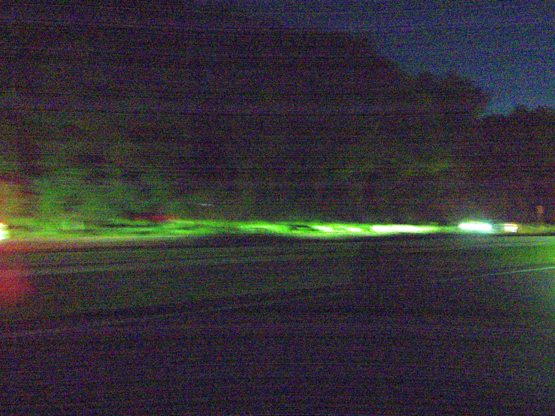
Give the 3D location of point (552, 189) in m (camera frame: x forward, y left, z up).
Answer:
(48.90, -41.52, 2.74)

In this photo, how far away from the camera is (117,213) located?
867 inches

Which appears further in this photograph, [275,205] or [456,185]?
[456,185]

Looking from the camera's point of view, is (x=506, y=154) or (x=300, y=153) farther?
(x=506, y=154)

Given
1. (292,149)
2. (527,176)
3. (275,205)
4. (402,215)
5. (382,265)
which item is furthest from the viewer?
(527,176)

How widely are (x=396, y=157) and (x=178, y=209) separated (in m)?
18.7

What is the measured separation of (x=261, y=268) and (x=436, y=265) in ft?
15.4

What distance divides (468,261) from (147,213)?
20.4 m

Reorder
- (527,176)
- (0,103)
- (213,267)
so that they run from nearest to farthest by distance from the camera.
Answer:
(213,267), (0,103), (527,176)

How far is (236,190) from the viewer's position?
36.7 metres

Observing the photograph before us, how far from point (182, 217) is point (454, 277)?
775 inches

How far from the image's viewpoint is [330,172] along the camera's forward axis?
35892 mm

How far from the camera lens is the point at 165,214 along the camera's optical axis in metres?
24.6

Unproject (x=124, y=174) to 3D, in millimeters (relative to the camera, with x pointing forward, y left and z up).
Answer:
(25514, 11004, 2321)

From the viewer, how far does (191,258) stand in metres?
5.93

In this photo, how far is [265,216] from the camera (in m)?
27.5

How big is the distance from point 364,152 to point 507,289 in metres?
21.3

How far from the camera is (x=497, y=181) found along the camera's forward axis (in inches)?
1945

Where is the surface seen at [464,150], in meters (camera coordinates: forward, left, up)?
(41.10, -23.38, 6.89)

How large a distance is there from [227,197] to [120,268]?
78.4 feet

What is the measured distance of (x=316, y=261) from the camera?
717 centimetres

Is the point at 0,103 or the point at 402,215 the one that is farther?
the point at 402,215

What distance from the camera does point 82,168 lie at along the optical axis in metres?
22.5
